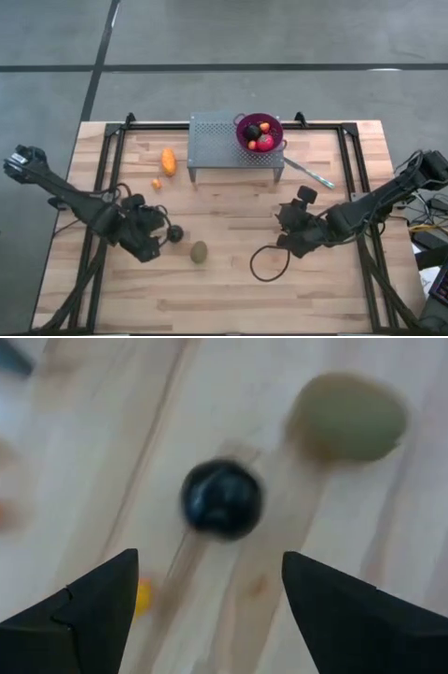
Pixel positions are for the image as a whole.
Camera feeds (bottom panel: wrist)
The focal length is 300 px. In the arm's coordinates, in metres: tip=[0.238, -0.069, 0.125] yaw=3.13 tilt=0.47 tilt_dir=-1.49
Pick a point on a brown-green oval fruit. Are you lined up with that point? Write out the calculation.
Brown-green oval fruit: at (350, 417)
Where the gripper would land: (205, 554)
Error right in the image ~ 0.090 m
Error up in the image ~ 0.085 m
Image right, in the arm's axes = (cos(yaw), sin(yaw)) = (cos(3.13), sin(3.13)) = (-1.000, 0.012)
Image up, in the arm's axes = (-sin(yaw), cos(yaw)) = (-0.012, -1.000)
Move = error right * image right + error up * image up = 0.090 * (-1.000, 0.012) + 0.085 * (-0.012, -1.000) = (-0.091, -0.084) m
Target = tip + move = (0.238, -0.069) + (-0.091, -0.084) = (0.147, -0.153) m
Length of the move = sqrt((-0.091)**2 + (-0.084)**2) = 0.124 m
Lined up (within 0.02 m)? 0.124 >= 0.02, so no
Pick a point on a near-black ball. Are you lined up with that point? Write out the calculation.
Near-black ball: at (223, 498)
Where the gripper would land: (205, 554)
Error right in the image ~ 0.012 m
Error up in the image ~ 0.037 m
Image right, in the arm's axes = (cos(yaw), sin(yaw)) = (cos(3.13), sin(3.13)) = (-1.000, 0.012)
Image up, in the arm's axes = (-sin(yaw), cos(yaw)) = (-0.012, -1.000)
Move = error right * image right + error up * image up = 0.012 * (-1.000, 0.012) + 0.037 * (-0.012, -1.000) = (-0.012, -0.037) m
Target = tip + move = (0.238, -0.069) + (-0.012, -0.037) = (0.226, -0.106) m
Length of the move = sqrt((-0.012)**2 + (-0.037)**2) = 0.039 m
Lined up (within 0.02 m)? 0.039 >= 0.02, so no
